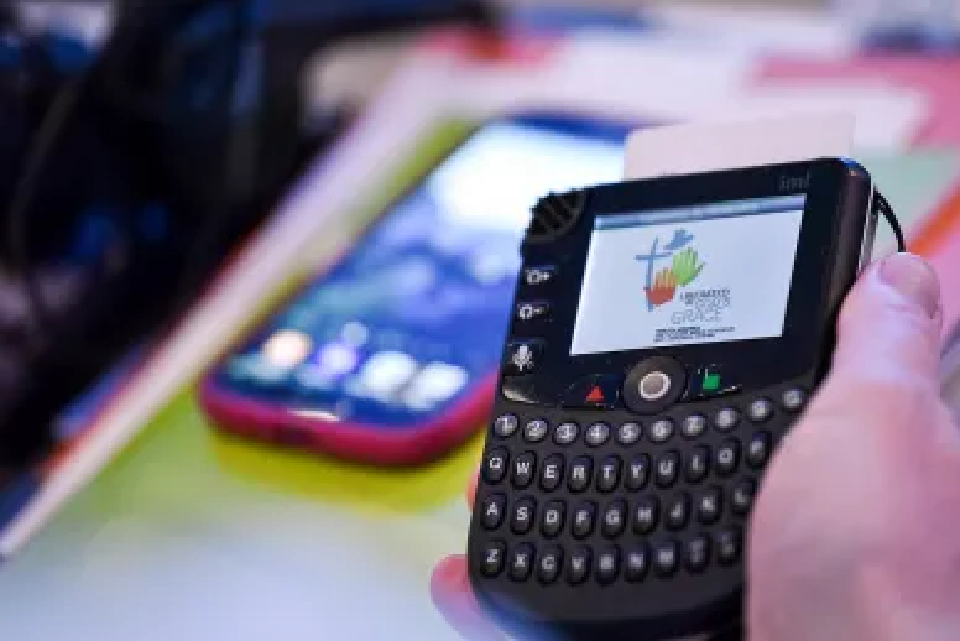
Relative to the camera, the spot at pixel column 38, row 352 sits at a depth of sixty-eight centimetres.
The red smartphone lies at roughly sixty-four centimetres from the camera.
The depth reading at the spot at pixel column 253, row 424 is sixty-two centimetres.
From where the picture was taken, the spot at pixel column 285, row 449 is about sixty-two centimetres away.
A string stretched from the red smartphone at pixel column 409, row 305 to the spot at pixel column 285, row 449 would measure six centimetres.
